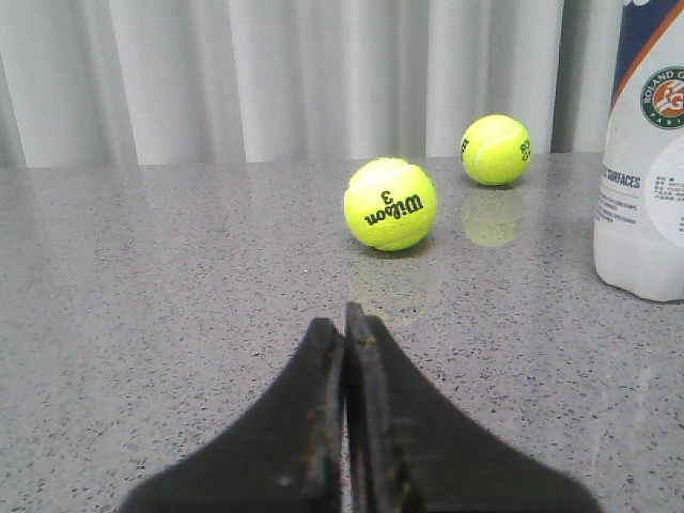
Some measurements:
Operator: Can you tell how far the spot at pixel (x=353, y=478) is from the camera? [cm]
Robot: About 11 cm
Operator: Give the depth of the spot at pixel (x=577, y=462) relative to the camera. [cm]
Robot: About 20 cm
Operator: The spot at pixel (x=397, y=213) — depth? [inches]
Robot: About 14 in
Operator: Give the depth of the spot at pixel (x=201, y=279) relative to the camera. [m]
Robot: About 0.37 m
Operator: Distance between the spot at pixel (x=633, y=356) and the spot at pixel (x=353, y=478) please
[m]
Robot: About 0.20 m
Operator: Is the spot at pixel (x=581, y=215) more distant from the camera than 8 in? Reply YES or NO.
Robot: YES
